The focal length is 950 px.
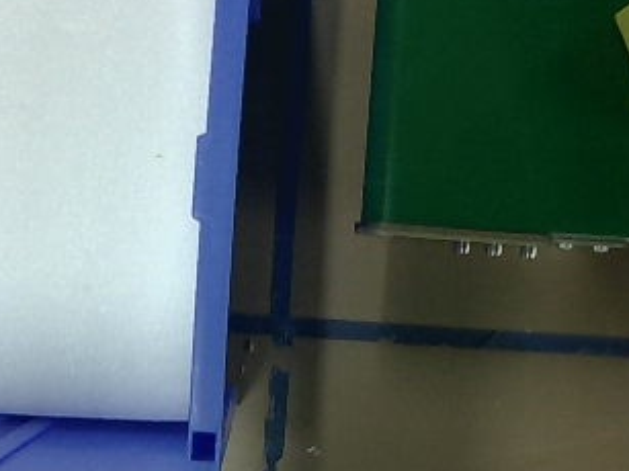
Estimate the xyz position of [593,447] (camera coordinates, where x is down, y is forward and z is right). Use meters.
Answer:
(0.105, 0.466, 0.138)

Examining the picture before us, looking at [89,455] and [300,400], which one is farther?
[300,400]

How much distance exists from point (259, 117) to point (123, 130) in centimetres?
6.8

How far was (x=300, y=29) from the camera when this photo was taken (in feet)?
1.530

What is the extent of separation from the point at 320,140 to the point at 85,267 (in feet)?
0.422

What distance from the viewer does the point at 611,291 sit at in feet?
1.535

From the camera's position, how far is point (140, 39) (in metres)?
0.435

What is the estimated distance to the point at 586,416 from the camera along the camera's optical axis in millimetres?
466

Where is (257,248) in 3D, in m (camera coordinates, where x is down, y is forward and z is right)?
(0.007, 0.464, -0.028)

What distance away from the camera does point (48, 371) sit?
1.398ft

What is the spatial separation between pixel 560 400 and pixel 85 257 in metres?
0.240

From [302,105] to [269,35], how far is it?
0.037 metres

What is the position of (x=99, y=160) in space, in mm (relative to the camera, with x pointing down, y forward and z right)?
(-34, 433, -98)

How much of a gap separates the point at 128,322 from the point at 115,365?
2.0 centimetres

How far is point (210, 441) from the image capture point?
336 millimetres

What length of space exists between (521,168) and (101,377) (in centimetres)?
20.7

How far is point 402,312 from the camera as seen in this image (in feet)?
1.525

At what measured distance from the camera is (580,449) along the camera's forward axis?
0.466 metres

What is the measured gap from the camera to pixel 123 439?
0.412 meters

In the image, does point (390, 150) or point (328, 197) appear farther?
point (328, 197)

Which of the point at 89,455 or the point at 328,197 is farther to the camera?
the point at 328,197
